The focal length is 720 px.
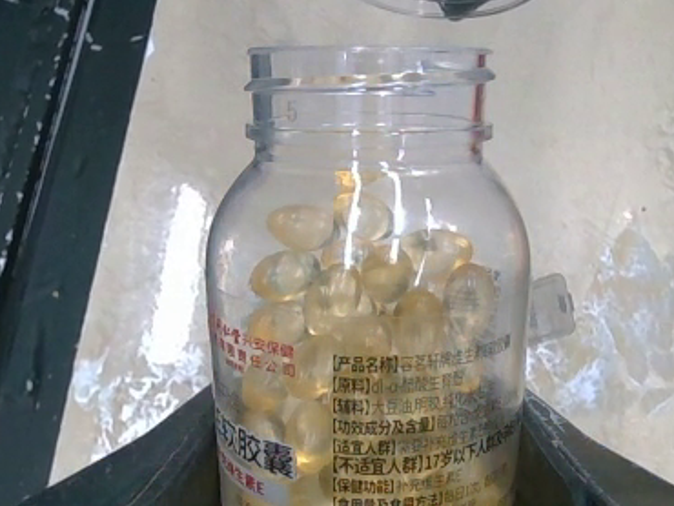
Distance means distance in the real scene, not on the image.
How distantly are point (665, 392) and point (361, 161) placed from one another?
0.983 ft

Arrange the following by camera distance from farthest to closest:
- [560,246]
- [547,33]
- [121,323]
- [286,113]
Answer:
[547,33] > [560,246] > [121,323] > [286,113]

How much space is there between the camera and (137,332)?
33.6 cm

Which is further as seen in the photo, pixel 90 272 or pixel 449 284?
pixel 90 272

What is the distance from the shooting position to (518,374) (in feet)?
0.361

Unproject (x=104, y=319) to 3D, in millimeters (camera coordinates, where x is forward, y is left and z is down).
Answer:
(338, 108, 31)

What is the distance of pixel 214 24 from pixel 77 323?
180mm

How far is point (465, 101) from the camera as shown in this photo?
0.309ft

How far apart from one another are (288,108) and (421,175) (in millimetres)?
19

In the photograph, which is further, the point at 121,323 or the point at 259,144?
the point at 121,323

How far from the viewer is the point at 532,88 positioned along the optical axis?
0.401 m

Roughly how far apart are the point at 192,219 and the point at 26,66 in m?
0.124

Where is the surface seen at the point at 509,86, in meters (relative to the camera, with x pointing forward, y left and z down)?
(0.400, -0.096, -0.092)

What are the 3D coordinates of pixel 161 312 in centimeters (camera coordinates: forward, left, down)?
(34.1, 8.2, 2.8)

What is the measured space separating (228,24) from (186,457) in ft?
1.136

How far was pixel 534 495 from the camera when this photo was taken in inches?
4.03

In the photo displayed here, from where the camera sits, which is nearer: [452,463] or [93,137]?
[452,463]

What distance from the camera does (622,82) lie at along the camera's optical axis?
0.405 m

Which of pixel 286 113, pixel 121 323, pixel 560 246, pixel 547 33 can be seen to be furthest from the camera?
pixel 547 33

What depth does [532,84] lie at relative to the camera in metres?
0.402

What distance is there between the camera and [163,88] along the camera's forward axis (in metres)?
0.389

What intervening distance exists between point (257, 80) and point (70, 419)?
0.267m

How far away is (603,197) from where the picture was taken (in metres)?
0.376
